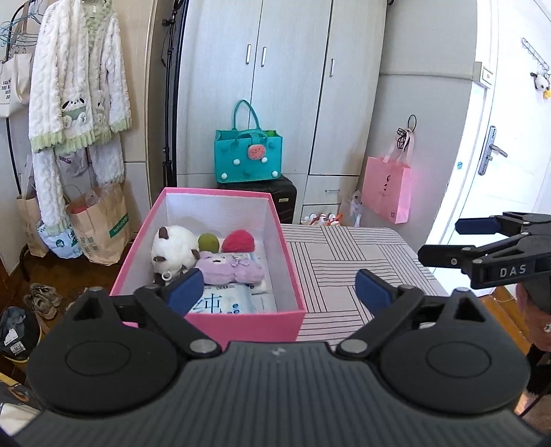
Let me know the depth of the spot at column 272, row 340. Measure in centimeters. 25.4 cm
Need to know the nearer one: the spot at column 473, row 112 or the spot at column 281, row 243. the spot at column 281, row 243
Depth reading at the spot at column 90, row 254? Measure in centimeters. 96.0 cm
